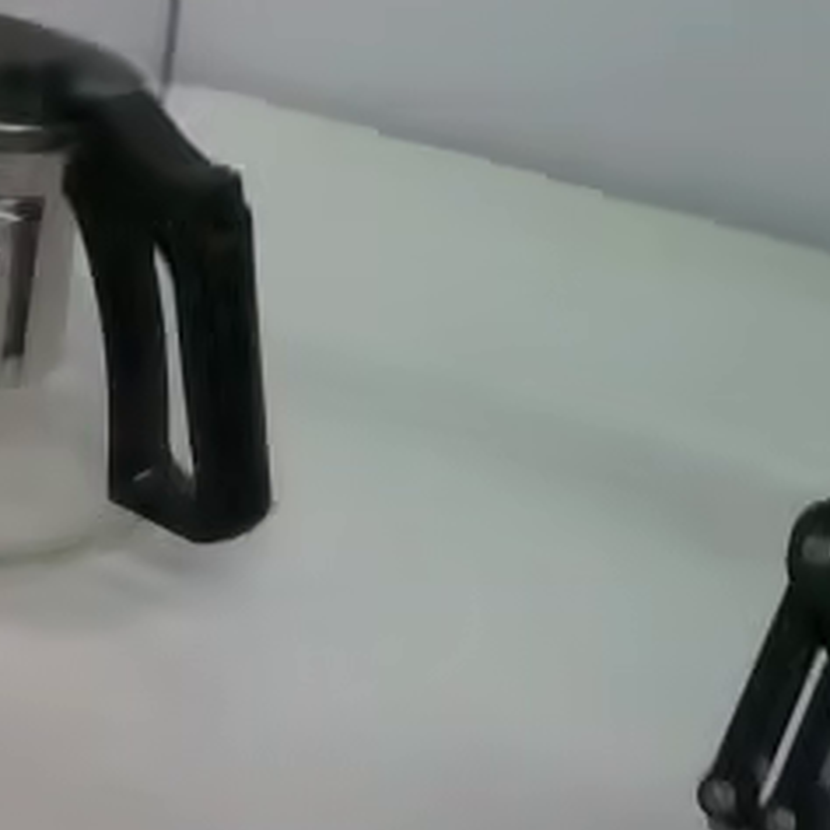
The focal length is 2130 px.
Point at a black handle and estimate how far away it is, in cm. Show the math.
Location: (155, 204)
Edges: (142, 89), (206, 540)
Span in pixels = sqrt((206 - 142)**2 + (540 - 89)**2) = 456 px
True span ~ 10.9 cm
Depth = focal length * true span / span in pixels = 2130 * 10.9 / 456 = 50.9 cm
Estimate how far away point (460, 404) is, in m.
0.672
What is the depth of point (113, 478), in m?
0.516
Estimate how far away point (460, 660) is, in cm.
52.8
